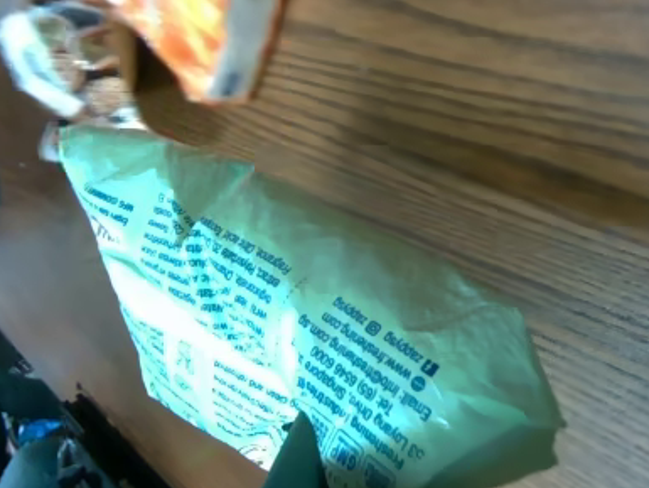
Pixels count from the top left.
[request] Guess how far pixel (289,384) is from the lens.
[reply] 8.2 centimeters.
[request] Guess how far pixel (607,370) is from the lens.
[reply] 14.2 centimeters.
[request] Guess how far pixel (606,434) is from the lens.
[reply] 14.8 centimeters.
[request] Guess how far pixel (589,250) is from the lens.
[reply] 13.6 centimeters.
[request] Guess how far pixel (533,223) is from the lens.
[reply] 14.5 centimeters.
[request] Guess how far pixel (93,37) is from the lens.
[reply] 21.2 centimeters.
